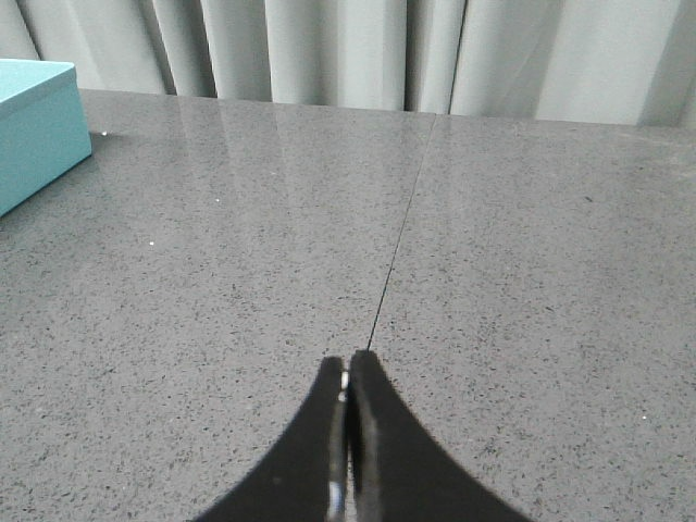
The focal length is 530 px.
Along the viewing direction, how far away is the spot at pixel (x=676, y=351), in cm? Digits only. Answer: 36.2
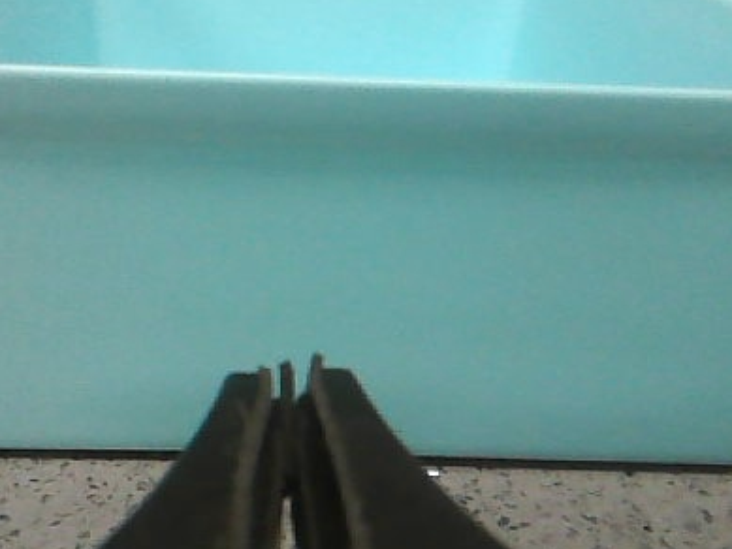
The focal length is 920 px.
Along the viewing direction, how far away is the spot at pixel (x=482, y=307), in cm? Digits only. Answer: 21.3
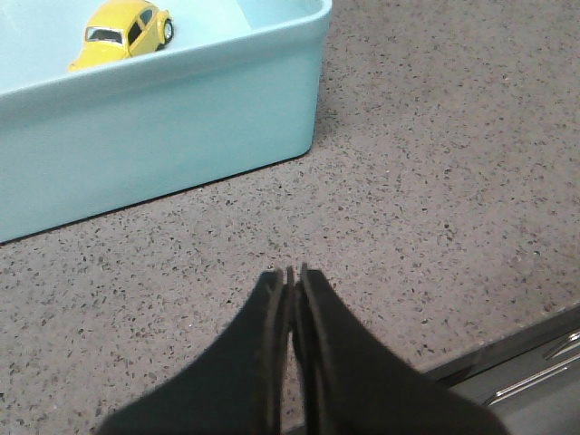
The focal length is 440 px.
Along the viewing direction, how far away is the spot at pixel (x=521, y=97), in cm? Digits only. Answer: 31.4
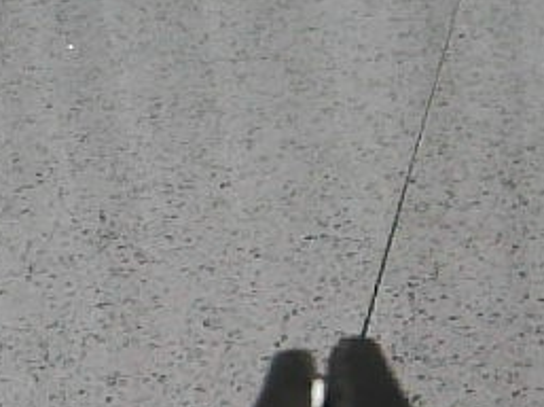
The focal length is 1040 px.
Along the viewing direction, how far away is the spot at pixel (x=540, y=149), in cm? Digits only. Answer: 45.3
